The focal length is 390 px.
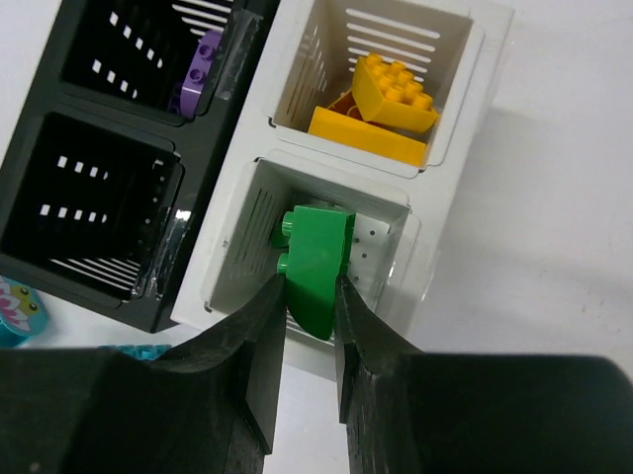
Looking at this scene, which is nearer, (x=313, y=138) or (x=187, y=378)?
(x=187, y=378)

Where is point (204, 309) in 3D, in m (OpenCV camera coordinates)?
(-0.057, 0.035, 0.181)

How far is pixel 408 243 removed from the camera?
174mm

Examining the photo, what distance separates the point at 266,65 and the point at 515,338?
0.256 metres

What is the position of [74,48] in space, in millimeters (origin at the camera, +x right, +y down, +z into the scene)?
(-130, -96, 199)

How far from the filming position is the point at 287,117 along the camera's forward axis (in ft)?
0.654

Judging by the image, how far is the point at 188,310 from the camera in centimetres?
18.2

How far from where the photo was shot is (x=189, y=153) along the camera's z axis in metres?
0.187

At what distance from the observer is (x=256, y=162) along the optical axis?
0.182 m

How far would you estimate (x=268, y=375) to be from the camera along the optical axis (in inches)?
4.38

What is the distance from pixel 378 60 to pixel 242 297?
0.156 m

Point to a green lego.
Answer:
(318, 259)

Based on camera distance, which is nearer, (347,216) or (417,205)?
(347,216)

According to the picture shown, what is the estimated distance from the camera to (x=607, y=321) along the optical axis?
0.930 ft

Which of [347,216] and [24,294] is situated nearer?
[347,216]

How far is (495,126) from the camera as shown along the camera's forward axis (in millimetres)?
301

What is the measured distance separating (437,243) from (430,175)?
0.031 metres

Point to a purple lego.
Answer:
[203,69]

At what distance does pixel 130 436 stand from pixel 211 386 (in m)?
0.017
